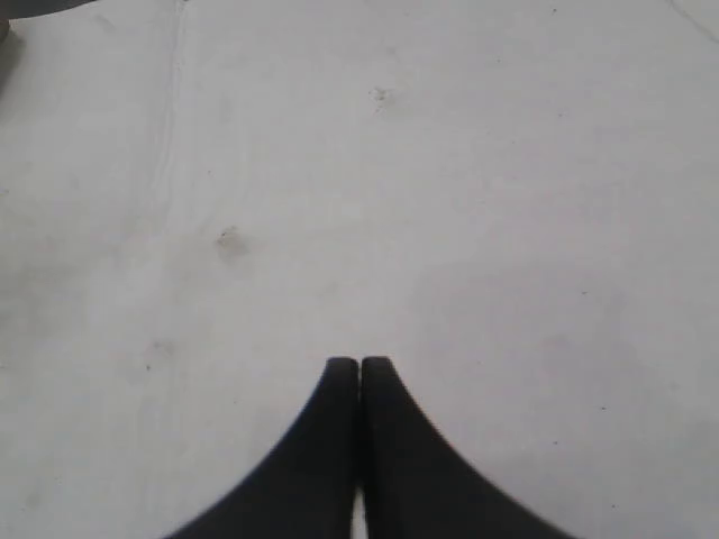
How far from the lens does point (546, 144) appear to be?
0.322 meters

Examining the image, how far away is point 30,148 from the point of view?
1.091 ft

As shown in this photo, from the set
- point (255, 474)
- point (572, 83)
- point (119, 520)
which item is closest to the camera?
point (255, 474)

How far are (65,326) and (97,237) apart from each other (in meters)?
0.053

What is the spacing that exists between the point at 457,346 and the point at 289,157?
153 millimetres

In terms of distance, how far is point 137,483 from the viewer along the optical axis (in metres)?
0.203

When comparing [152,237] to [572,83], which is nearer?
[152,237]

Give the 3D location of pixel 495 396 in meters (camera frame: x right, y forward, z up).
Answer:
(0.054, 0.220, -0.061)

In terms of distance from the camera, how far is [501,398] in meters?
0.220

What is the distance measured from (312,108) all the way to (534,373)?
0.215 meters

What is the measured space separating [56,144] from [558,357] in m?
0.304

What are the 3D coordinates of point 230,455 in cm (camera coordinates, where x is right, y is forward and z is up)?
(-4.9, 20.8, -8.0)

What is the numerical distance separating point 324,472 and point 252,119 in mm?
301

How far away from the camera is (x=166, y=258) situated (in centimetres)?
27.3

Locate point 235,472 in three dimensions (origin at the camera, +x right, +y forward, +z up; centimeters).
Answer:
(-4.6, 20.4, -8.4)

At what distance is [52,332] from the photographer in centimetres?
24.7

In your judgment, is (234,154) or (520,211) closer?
(520,211)

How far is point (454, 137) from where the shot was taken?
33.0cm

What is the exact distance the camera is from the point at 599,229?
10.93 inches

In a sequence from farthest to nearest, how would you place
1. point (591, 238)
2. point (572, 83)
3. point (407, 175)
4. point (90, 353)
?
point (572, 83) → point (407, 175) → point (591, 238) → point (90, 353)

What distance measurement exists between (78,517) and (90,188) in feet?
0.582

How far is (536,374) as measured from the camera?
8.90 inches
